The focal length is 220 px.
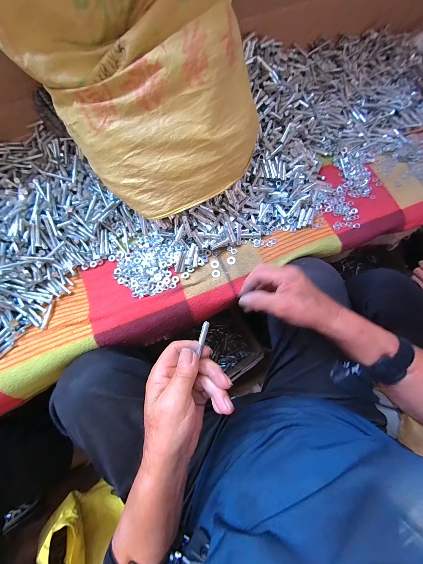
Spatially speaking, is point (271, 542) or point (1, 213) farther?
point (1, 213)

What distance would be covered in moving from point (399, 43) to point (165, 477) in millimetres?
1087

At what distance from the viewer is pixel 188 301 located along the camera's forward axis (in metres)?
0.423

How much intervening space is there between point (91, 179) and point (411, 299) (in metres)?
0.696

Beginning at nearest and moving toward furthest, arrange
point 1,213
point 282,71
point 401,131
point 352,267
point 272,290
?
point 272,290 < point 1,213 < point 282,71 < point 401,131 < point 352,267

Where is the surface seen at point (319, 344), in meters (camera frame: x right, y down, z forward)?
(0.189, 0.109, 0.382)

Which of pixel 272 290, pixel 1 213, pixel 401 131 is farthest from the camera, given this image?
pixel 401 131

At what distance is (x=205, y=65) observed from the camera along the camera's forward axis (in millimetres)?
309

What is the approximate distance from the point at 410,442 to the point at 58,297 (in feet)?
2.637

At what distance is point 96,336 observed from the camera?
0.395 meters

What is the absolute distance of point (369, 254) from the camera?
0.838 meters

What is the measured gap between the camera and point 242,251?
465 mm

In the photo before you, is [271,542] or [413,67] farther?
[413,67]

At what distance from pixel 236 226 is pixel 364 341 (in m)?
0.300

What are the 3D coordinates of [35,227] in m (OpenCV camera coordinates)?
(-0.327, -0.102, 0.405)

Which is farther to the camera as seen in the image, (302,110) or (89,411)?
(302,110)

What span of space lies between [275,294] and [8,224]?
1.584 ft

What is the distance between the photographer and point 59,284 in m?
0.428

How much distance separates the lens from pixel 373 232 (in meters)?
0.493

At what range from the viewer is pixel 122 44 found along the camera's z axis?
0.933ft

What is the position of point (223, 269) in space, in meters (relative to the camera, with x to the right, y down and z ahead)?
(0.025, -0.026, 0.455)

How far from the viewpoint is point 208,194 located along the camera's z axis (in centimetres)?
40.8

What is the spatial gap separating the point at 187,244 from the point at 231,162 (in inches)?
6.75
